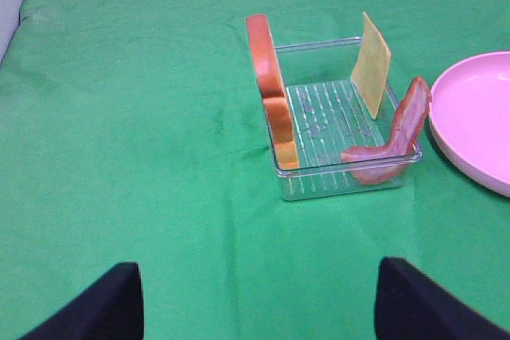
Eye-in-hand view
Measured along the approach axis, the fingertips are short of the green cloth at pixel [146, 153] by 15in.
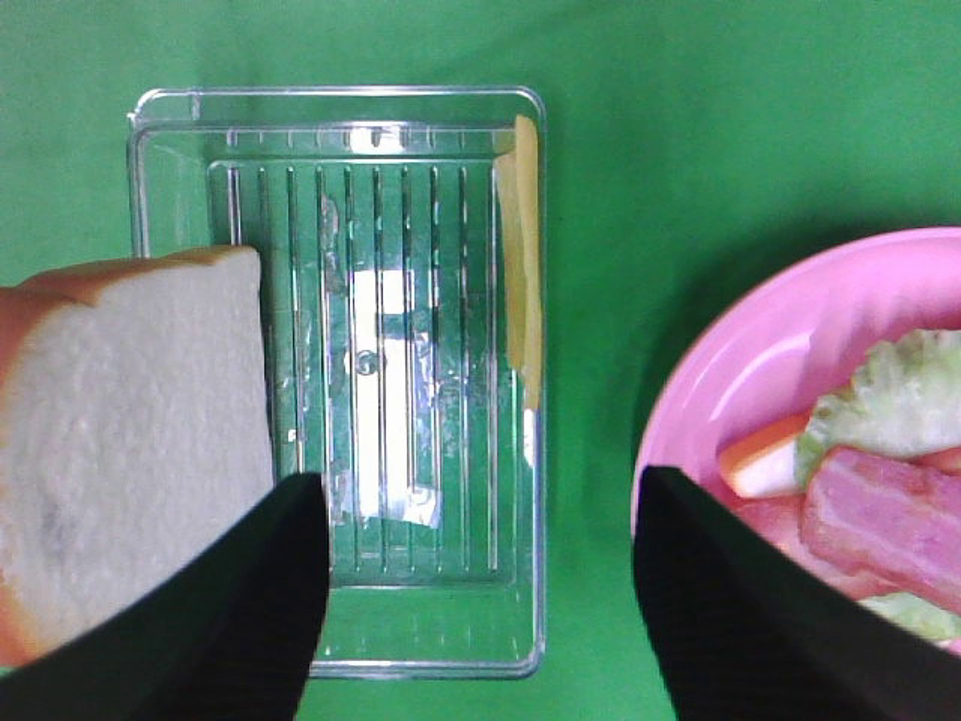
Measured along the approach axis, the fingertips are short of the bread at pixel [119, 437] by 3in.
